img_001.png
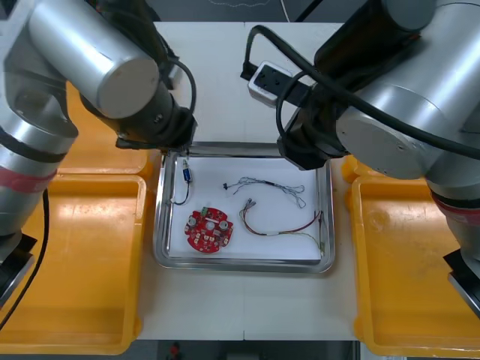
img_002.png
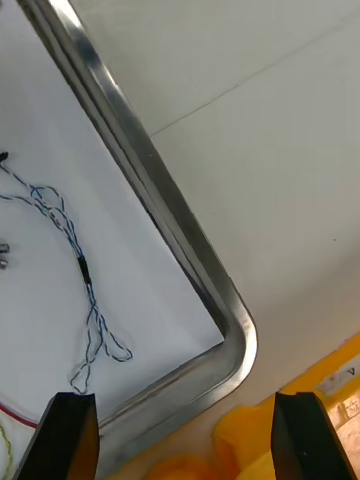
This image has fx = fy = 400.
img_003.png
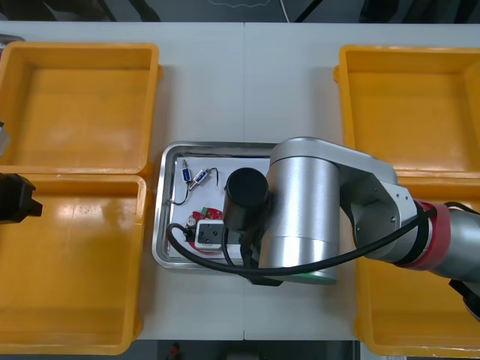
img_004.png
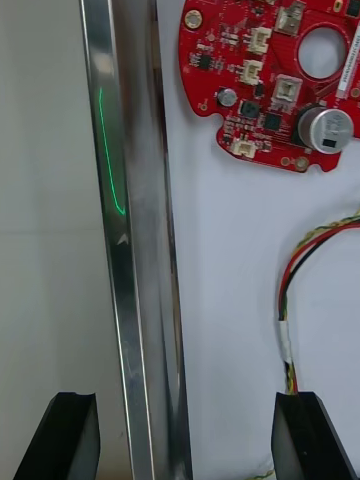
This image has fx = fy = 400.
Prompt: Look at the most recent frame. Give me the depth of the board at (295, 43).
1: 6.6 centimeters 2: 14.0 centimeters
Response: 2: 14.0 centimeters

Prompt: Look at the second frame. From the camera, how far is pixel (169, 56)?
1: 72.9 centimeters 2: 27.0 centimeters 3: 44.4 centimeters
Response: 2: 27.0 centimeters

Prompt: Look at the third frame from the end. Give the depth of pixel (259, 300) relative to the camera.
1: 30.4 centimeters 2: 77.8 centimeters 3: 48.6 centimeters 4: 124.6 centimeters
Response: 1: 30.4 centimeters

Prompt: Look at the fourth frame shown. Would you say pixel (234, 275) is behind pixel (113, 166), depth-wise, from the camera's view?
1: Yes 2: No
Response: 1: Yes

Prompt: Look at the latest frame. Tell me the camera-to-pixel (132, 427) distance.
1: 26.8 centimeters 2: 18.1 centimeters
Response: 2: 18.1 centimeters

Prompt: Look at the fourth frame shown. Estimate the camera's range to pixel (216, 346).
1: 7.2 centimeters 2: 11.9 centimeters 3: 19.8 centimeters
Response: 3: 19.8 centimeters

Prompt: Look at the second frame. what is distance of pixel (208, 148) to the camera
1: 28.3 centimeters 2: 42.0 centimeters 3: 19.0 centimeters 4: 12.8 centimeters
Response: 1: 28.3 centimeters

